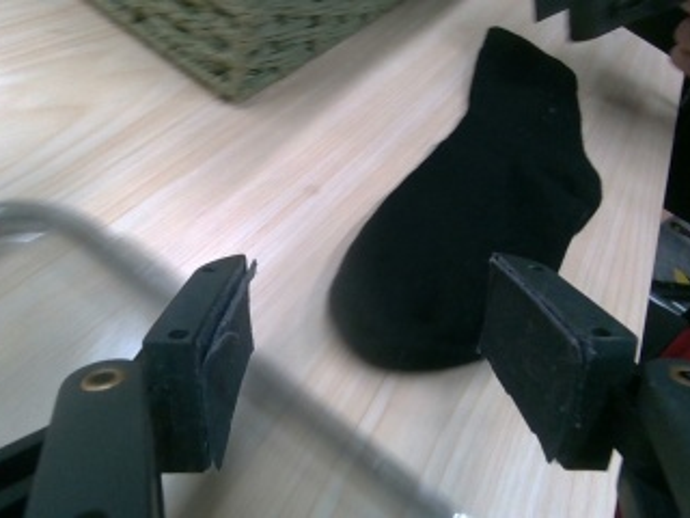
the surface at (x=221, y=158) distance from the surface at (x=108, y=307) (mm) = 75
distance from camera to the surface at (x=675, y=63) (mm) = 298
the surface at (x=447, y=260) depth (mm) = 184
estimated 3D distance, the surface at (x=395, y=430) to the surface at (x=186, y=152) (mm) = 127
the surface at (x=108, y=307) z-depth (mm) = 136
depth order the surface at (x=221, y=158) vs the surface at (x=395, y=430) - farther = surface at (x=221, y=158)
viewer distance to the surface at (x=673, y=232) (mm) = 1495
